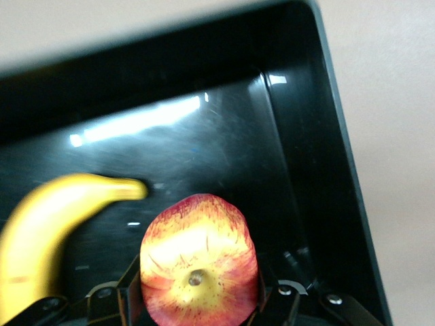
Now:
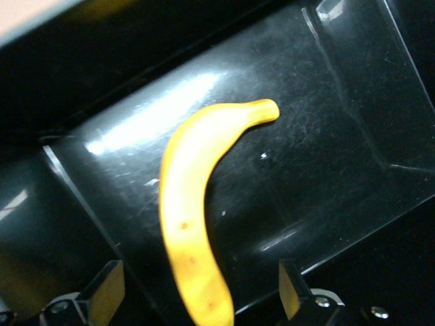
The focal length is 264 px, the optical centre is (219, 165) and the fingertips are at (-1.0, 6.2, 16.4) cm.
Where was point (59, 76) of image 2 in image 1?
out of view
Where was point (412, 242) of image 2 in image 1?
out of view
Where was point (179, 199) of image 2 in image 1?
[18, 255]
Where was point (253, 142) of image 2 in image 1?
[123, 211]
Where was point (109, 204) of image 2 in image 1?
out of view
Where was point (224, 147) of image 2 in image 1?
[79, 215]
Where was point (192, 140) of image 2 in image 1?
[46, 205]
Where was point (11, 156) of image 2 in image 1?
out of view
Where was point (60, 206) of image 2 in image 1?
out of view
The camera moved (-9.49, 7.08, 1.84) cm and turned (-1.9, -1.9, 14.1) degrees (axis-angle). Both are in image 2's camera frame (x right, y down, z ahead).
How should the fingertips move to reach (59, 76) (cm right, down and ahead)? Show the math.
Match in image 1: out of view, so can't triangulate
Depth: about 14.8 cm
Right of the camera: about -9.1 cm
Down from the camera: about -5.1 cm
From the fingertips = (right, down, depth) - fingertips = (-9.1, -5.1, 14.8) - (-1.0, 6.2, 16.4) = (-8.1, -11.3, -1.6) cm
Between the fingers? no
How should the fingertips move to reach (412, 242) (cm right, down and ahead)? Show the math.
Match in image 1: out of view, so can't triangulate
Depth: about 20.6 cm
Right of the camera: about 15.3 cm
Down from the camera: about 6.1 cm
From the fingertips = (right, down, depth) - fingertips = (15.3, 6.1, 20.6) - (-1.0, 6.2, 16.4) = (16.3, -0.1, 4.2) cm
Between the fingers? no
